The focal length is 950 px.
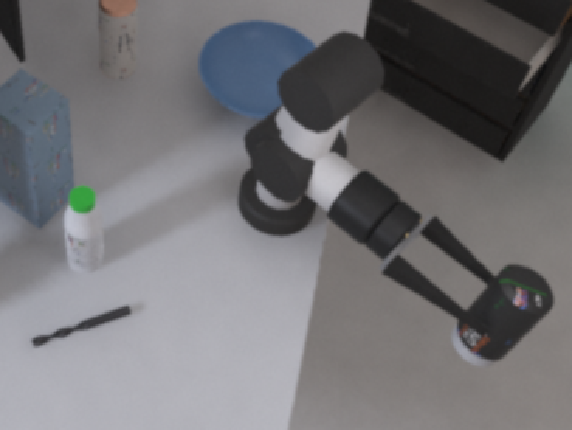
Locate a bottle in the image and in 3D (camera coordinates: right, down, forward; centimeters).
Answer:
(84, 232), at (-23.2, 2.1, 109.2)

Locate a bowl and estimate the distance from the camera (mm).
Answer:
(250,64), 1393 mm

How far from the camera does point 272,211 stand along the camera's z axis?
1.219m

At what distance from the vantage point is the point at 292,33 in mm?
1393

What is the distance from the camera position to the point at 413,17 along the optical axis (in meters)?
1.869

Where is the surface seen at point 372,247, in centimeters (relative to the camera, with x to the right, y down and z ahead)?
(9.5, 3.5, 109.1)

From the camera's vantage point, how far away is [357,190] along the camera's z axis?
1.082m

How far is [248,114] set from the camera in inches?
50.91

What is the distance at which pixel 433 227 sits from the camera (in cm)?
112.3

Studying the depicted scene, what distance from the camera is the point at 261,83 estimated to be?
4.514 feet

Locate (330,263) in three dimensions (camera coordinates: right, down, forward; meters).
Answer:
(0.090, 0.097, 1.994)

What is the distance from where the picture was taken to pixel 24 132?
3.391 ft
